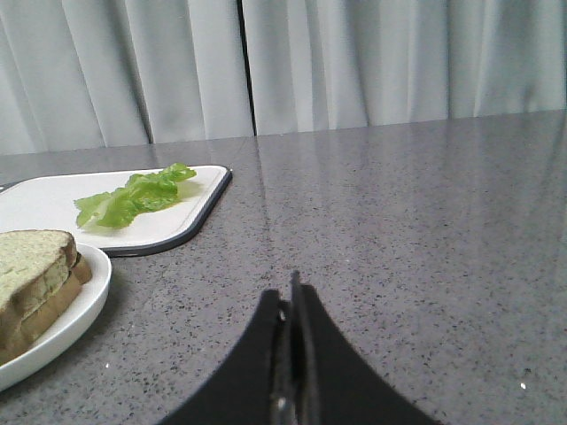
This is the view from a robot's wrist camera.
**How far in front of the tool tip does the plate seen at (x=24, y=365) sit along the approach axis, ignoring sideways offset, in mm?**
98

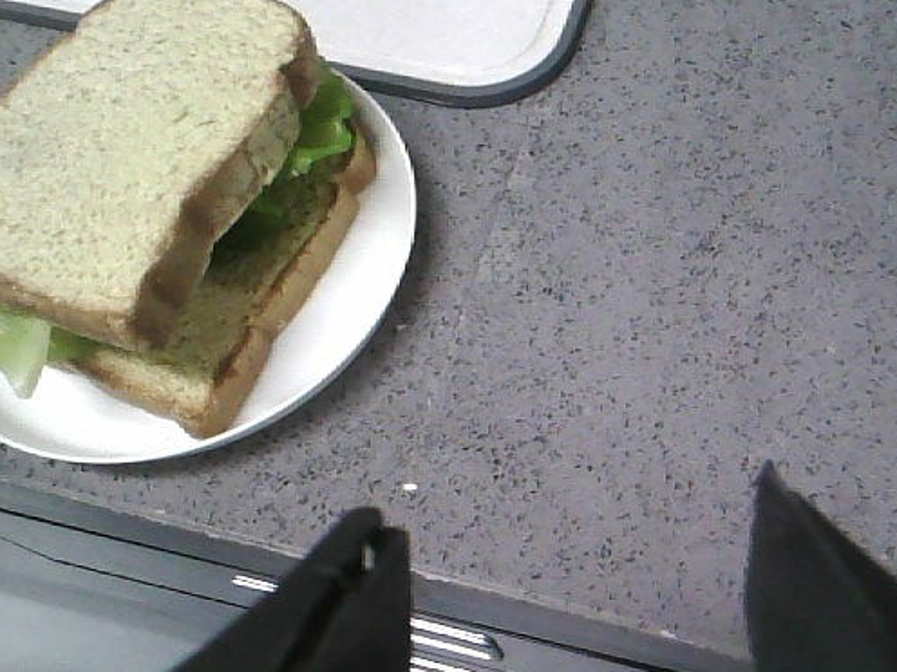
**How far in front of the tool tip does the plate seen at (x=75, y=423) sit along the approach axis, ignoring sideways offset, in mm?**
182

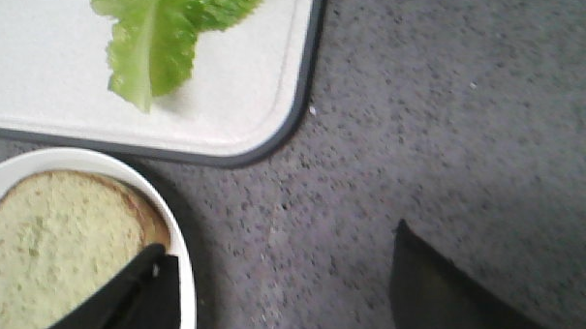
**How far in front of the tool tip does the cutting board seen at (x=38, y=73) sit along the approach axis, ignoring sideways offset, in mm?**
215

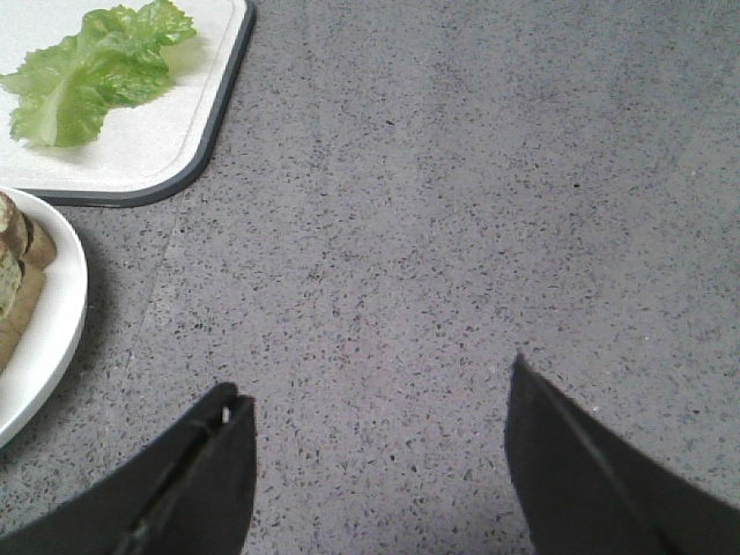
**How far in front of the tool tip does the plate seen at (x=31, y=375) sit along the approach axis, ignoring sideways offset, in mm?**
130

